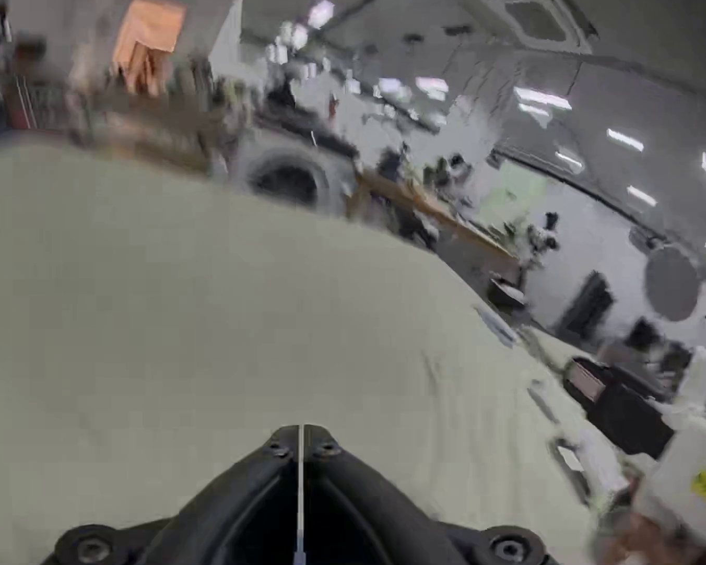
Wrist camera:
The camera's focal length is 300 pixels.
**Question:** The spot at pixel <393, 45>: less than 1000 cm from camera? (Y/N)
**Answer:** Y.

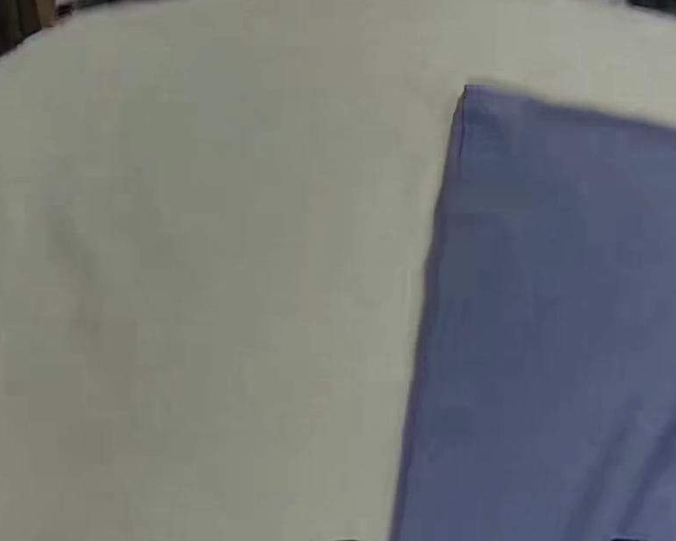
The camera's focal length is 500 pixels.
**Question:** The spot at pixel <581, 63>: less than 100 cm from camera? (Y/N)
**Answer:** Y.

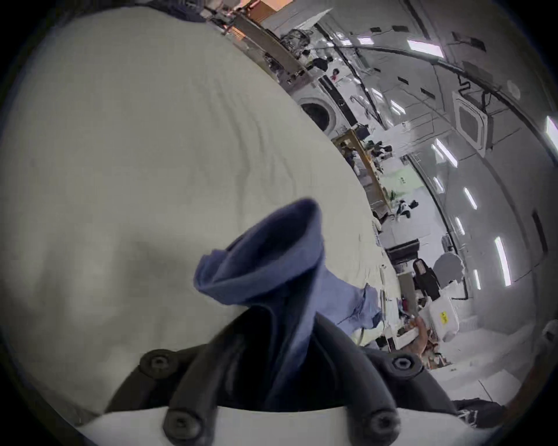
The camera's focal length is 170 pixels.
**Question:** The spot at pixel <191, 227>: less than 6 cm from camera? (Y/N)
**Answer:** N.

